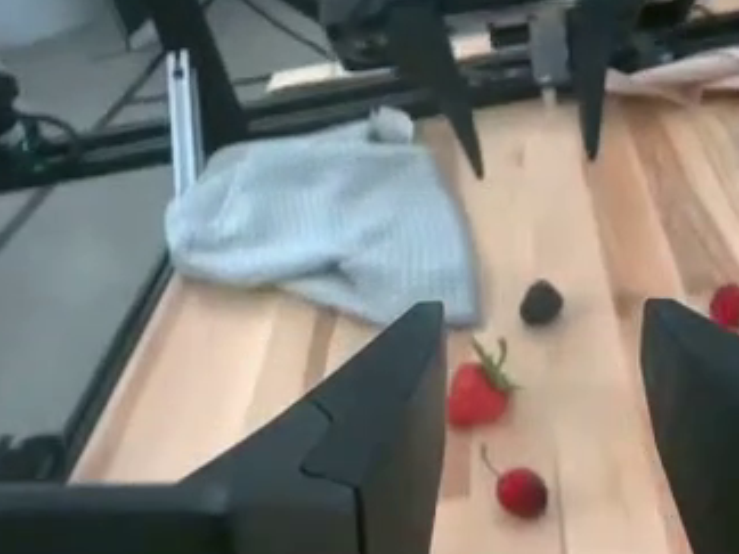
Query: Suppose a haze effect is added that grows stronger toward the top of the picture; which of the red strawberry at pixel (480, 393) or the dark berry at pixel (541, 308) looks hazier?
Result: The dark berry
Query: Suppose the gripper picks items starting from the bottom of the frame and working up. Which of the dark berry or the red strawberry at pixel (480, 393) does it pick second?
Result: The dark berry
